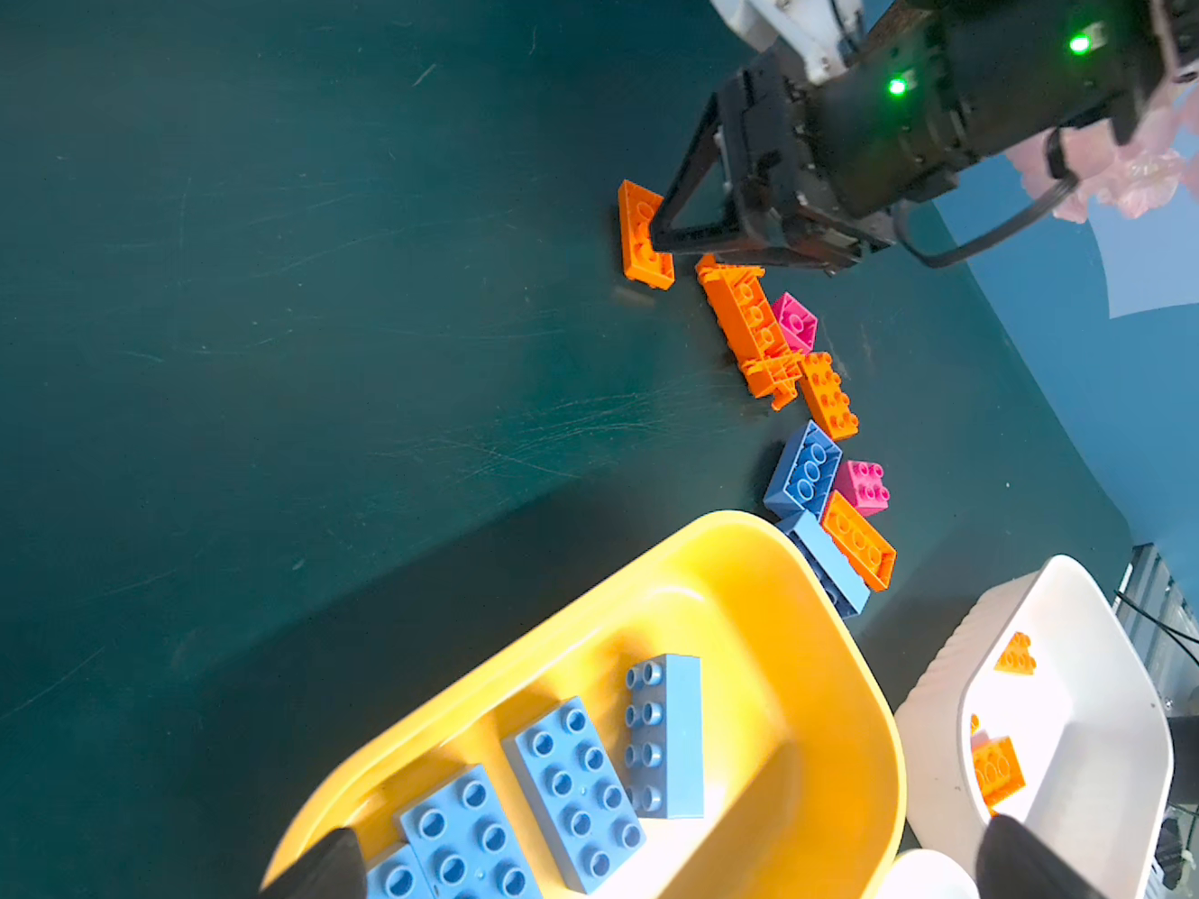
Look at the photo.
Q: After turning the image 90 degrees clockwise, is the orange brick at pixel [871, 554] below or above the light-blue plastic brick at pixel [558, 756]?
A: below
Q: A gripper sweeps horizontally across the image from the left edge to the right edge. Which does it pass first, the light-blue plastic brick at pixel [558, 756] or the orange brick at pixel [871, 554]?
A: the light-blue plastic brick
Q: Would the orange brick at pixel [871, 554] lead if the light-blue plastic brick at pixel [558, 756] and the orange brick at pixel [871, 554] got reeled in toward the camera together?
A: no
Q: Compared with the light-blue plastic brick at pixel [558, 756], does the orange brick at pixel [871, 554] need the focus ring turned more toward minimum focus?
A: no
